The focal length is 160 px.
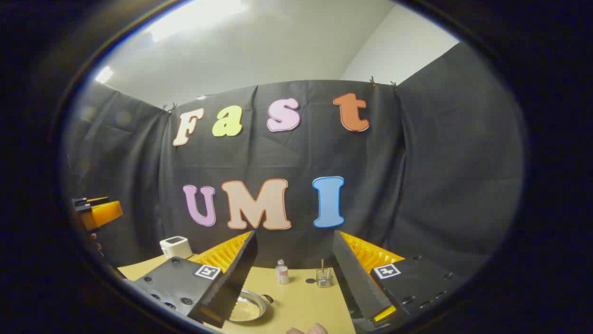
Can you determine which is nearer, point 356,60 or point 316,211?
point 316,211

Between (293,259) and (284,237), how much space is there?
18.1 centimetres

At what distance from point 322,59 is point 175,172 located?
225.0cm

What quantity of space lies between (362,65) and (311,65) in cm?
73.7

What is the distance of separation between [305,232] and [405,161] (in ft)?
2.460

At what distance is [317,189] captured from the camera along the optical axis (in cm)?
80.3

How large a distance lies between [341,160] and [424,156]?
48.2cm

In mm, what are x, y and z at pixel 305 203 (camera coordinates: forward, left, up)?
(796, -49, -221)

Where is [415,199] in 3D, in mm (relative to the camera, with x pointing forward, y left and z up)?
(613, -628, -193)

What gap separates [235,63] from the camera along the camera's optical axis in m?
1.426

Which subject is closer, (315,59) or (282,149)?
(282,149)

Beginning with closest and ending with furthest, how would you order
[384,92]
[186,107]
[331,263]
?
[331,263], [384,92], [186,107]

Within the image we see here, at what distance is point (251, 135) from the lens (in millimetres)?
866

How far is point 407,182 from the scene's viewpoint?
2.281ft

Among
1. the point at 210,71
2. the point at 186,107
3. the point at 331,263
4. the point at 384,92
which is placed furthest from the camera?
the point at 210,71

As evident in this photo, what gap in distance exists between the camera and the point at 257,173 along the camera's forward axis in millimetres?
829

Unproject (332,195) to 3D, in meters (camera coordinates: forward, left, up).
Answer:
(0.795, -0.195, -0.176)

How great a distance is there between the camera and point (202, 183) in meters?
0.832

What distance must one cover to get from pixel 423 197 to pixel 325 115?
2.494ft

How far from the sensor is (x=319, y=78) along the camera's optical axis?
80.47 inches

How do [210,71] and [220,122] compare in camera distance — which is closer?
[220,122]

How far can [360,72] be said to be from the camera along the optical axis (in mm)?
1443

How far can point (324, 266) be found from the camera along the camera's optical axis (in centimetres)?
73.7
